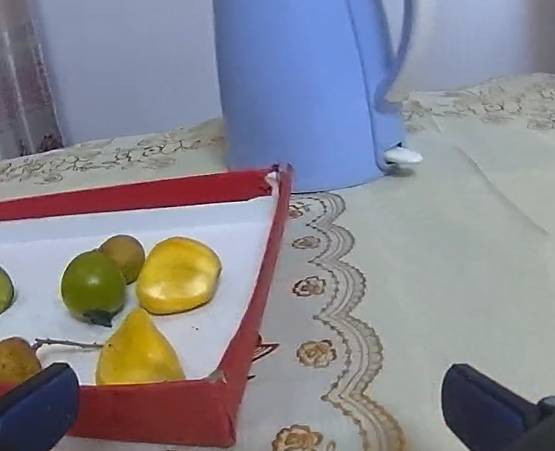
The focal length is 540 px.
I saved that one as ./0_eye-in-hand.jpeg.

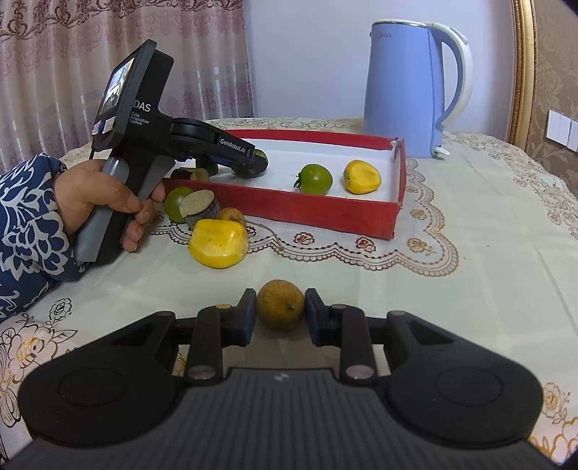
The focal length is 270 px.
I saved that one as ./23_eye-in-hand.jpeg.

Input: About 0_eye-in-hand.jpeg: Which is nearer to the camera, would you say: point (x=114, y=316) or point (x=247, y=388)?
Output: The nearer one is point (x=247, y=388).
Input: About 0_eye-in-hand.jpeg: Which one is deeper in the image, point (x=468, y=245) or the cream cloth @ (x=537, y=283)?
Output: Point (x=468, y=245), I'd say.
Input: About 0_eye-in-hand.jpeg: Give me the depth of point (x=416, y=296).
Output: Close to 26.5 centimetres.
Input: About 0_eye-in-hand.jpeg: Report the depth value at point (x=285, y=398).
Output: Maybe 21.6 centimetres.
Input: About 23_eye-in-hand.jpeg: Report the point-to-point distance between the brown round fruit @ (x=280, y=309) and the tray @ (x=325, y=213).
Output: They're about 11.6 centimetres apart.
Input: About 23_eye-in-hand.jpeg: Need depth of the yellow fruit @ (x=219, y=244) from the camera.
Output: Looks like 19.9 centimetres.
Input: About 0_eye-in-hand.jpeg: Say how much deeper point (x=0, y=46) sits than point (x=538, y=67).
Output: Around 38.4 centimetres deeper.
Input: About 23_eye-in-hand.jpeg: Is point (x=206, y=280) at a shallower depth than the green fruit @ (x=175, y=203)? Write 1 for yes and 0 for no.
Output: 1
